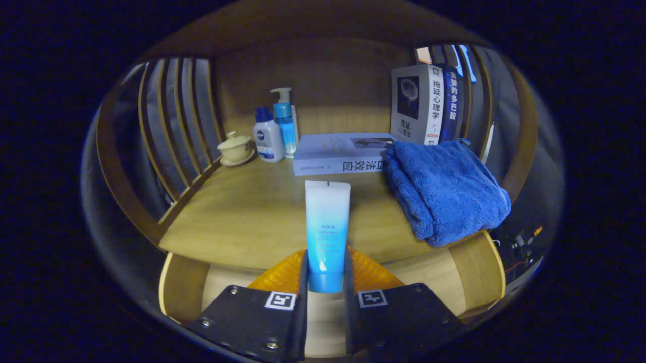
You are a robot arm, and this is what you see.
is the table at (252,210) nearer to camera compared to the spot at (442,178) no
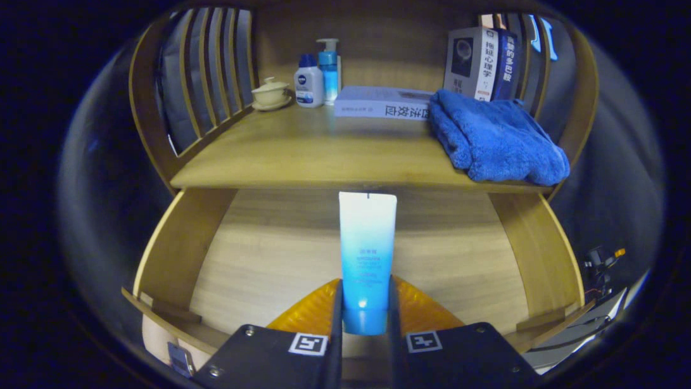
is the folded blue towel at (494,138) nearer to camera compared to the open drawer at (260,265) yes
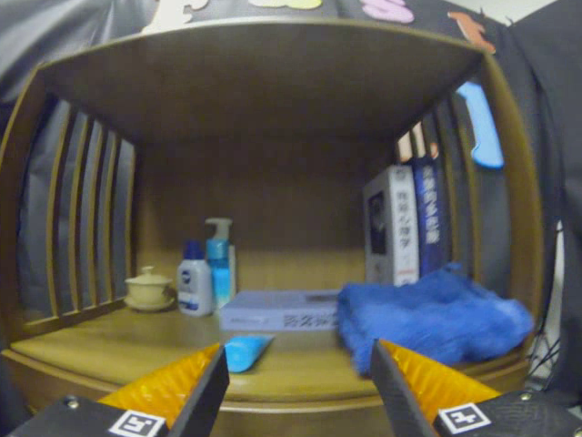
is the lidded cup at (150,288) nearer to camera compared to the upright books at (406,224) no
